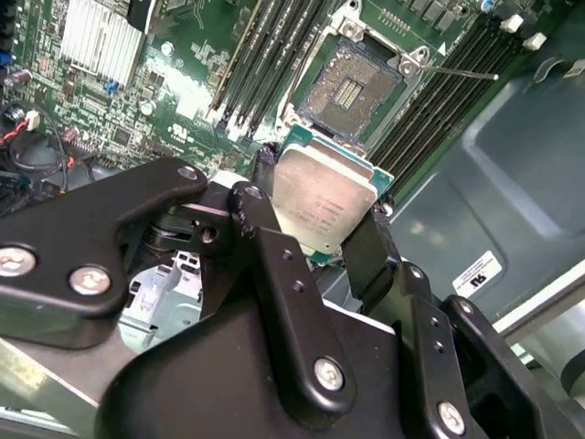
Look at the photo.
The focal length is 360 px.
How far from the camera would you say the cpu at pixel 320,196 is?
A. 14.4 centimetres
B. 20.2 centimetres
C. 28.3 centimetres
A
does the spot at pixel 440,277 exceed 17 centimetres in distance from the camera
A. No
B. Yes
B
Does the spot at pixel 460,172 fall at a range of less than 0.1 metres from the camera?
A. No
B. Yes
A
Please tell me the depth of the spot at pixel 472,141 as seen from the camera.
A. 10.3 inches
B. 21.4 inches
A
